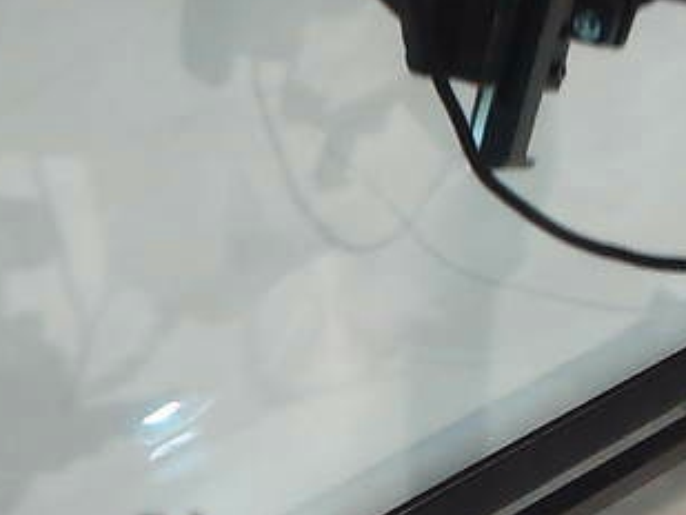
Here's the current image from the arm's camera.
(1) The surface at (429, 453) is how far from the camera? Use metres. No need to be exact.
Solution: Roughly 0.63 metres
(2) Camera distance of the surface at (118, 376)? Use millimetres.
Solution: Roughly 438 millimetres
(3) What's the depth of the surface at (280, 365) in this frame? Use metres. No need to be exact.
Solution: Roughly 0.50 metres
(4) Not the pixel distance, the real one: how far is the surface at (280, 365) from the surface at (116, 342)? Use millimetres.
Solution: Roughly 99 millimetres
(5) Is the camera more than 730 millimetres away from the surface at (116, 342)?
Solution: Nope
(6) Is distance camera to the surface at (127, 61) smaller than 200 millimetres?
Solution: Nope
